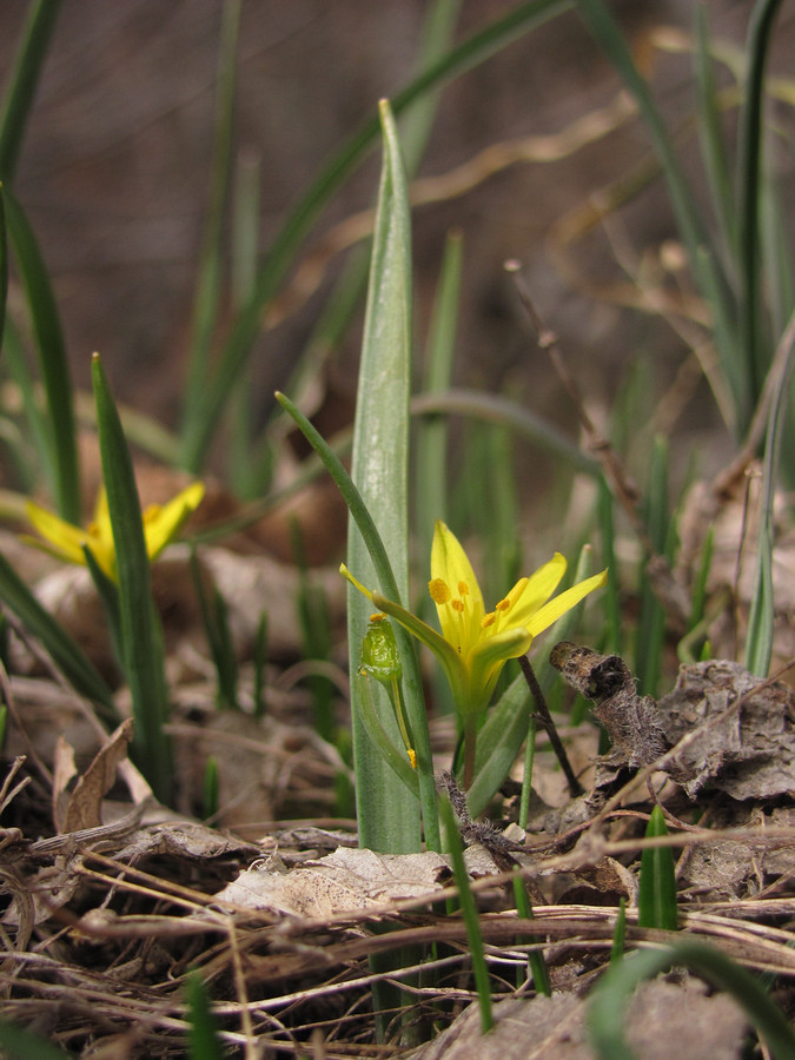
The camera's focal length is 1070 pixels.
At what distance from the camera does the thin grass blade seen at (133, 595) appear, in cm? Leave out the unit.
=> 13
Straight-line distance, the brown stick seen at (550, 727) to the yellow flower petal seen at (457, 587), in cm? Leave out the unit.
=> 2
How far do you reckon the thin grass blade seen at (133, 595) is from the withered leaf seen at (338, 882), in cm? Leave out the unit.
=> 4
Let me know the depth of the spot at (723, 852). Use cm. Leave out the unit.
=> 11
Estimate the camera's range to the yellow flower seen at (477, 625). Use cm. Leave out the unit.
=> 11
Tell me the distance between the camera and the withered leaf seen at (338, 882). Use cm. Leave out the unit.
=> 11
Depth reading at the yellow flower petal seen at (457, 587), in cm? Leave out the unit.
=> 11
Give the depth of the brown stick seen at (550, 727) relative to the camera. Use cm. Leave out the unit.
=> 11
